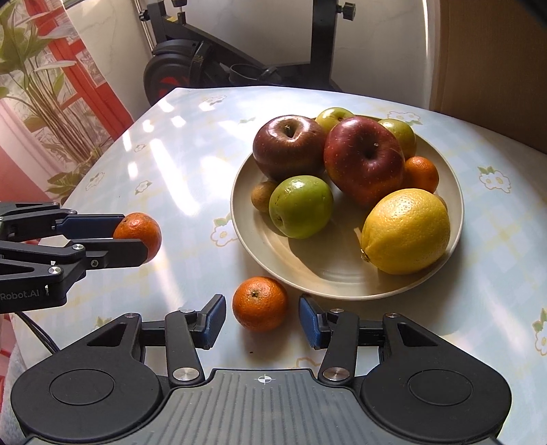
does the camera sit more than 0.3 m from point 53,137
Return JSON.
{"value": true}
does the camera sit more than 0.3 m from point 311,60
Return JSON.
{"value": true}
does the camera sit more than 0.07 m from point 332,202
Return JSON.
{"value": true}
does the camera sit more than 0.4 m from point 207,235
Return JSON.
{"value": false}
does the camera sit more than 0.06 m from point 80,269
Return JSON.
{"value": true}
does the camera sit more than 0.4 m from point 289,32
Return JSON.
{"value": true}
